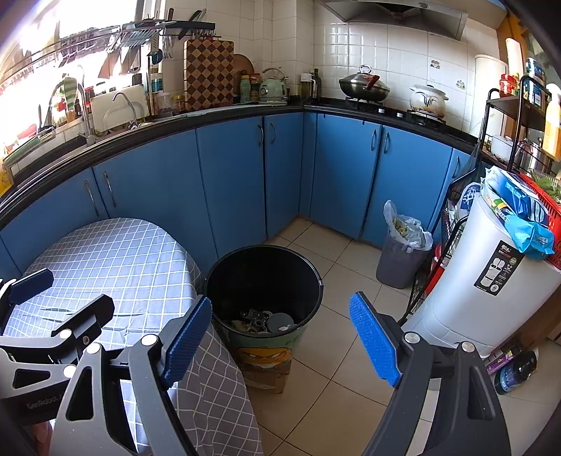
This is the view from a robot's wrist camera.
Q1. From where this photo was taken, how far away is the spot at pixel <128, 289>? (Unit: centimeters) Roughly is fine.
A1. 28

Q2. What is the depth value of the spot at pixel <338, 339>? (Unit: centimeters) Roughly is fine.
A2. 82

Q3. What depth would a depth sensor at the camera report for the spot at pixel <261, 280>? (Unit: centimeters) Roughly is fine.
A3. 52

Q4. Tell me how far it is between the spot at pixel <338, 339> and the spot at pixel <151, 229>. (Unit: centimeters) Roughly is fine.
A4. 81

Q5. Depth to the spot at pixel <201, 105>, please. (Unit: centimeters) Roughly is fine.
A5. 97

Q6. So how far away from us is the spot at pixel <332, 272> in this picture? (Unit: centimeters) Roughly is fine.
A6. 114

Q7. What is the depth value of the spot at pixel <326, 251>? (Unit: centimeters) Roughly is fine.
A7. 128

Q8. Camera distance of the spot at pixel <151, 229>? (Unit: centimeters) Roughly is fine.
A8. 40

